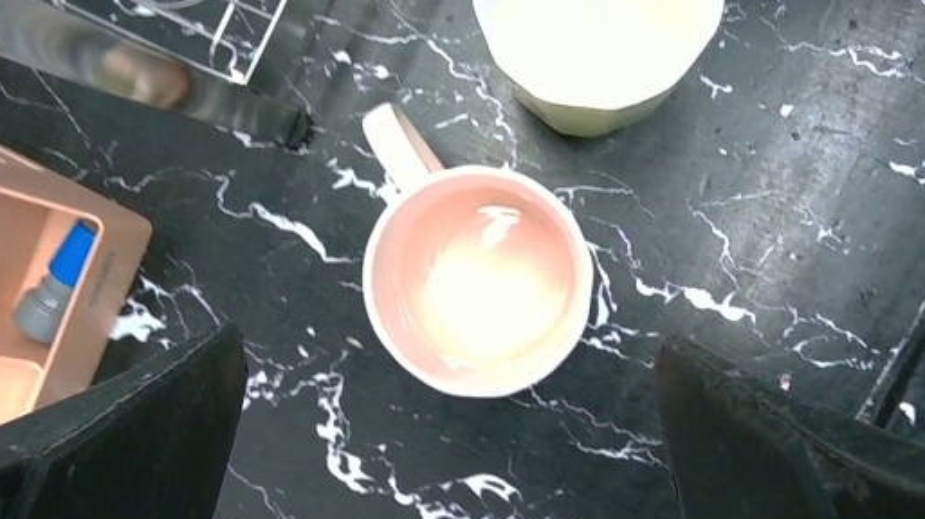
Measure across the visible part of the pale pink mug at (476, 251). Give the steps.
Actual size ≈ 8.4 cm
Edges: (366, 251), (588, 251)
Apparent size = 588 - 366 = 222 px
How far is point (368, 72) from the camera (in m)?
0.362
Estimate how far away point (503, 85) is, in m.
0.351
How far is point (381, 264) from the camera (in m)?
0.281
